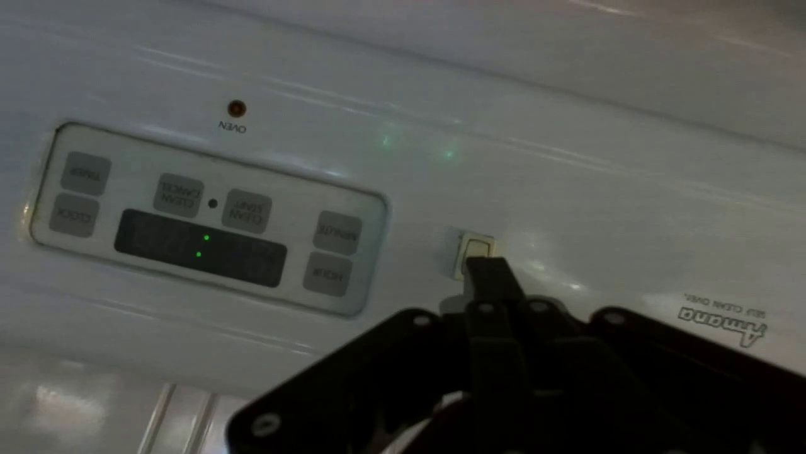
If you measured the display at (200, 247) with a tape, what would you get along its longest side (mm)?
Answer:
71 millimetres
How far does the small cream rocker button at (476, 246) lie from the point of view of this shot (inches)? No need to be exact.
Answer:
8 inches
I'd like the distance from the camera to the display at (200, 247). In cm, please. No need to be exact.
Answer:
20 centimetres
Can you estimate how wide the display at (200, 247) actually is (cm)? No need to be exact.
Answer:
2 centimetres
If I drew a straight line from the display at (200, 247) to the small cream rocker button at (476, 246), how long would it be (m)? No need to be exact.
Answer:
0.12 metres
